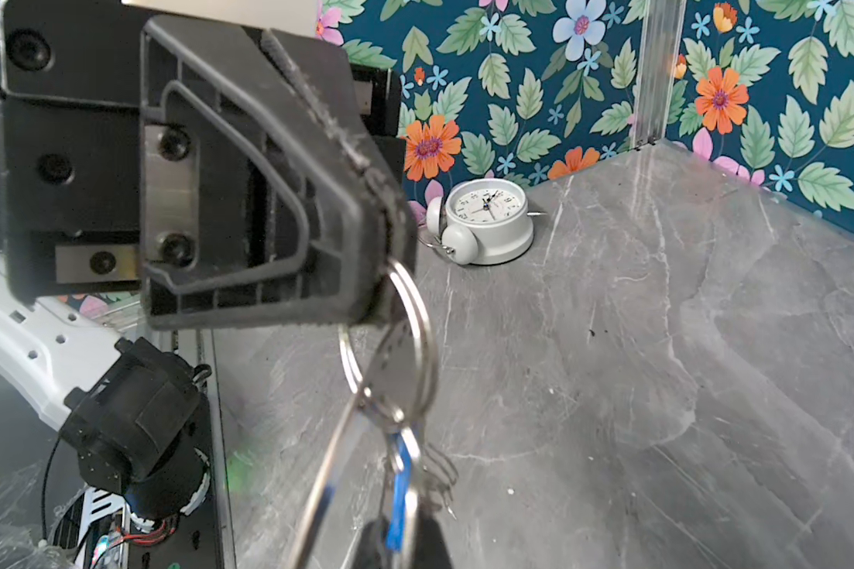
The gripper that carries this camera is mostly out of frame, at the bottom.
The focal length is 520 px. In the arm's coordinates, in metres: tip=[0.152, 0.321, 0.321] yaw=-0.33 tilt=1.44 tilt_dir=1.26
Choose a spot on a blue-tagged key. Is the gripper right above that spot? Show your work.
Blue-tagged key: pixel (397, 495)
Where the gripper would land: (391, 546)
Gap right in the picture: about 0.004 m
Gap up in the picture: about -0.003 m
Picture right, in the arm's axes = (cos(yaw), sin(yaw)) = (cos(-0.33), sin(-0.33)) = (0.946, -0.324)
Picture up, in the arm's axes = (-sin(yaw), cos(yaw)) = (0.324, 0.946)
Move = gap right * picture right + gap up * picture up = 0.004 * (0.946, -0.324) + (-0.003) * (0.324, 0.946) = (0.003, -0.004) m
Target = tip + move = (0.152, 0.321) + (0.003, -0.004) = (0.155, 0.317) m
Length of the move = sqrt(0.003^2 + (-0.004)^2) = 0.005 m
Lined up (within 0.02 m)? 0.005 < 0.02, so yes
